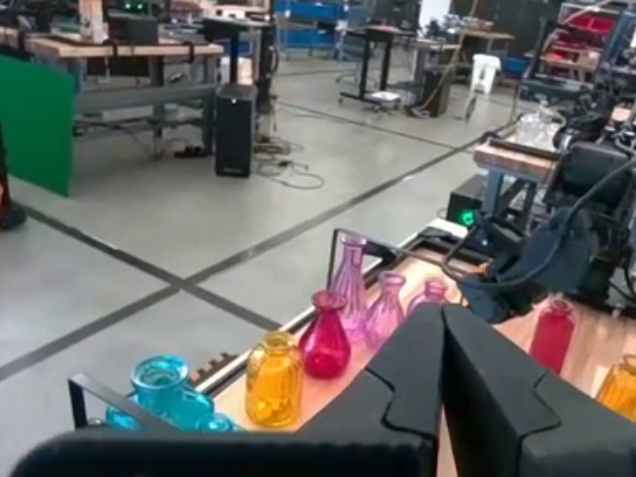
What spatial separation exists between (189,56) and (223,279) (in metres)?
1.837

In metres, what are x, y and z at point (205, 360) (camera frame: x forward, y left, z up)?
(2.106, 0.413, -0.462)

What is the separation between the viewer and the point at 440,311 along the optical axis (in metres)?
0.099

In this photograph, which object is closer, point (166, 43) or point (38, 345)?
point (38, 345)

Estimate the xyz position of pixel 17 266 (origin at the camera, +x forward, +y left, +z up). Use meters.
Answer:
(2.618, 1.335, -0.126)

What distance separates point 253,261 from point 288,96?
3632mm

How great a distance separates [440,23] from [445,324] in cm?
557.9

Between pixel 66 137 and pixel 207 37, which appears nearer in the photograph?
pixel 66 137

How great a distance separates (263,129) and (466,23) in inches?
86.12

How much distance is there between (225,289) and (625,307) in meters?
1.910

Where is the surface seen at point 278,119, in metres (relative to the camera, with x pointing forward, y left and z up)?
(5.490, 0.375, 1.197)

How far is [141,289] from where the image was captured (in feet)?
8.269

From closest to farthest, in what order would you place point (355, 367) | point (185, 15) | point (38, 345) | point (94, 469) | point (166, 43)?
point (94, 469) < point (355, 367) < point (38, 345) < point (166, 43) < point (185, 15)

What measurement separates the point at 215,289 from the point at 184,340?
15.81 inches

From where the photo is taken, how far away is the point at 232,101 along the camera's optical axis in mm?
3795

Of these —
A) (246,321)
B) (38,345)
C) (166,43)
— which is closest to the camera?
(38,345)

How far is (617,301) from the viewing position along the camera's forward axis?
3.156ft

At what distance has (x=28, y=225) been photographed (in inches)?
118.07

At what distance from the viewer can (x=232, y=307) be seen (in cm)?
244.7

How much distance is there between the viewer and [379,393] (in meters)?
0.067

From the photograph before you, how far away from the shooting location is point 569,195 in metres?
0.513

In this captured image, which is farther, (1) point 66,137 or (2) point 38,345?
(1) point 66,137

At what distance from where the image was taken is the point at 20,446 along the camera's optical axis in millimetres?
1707
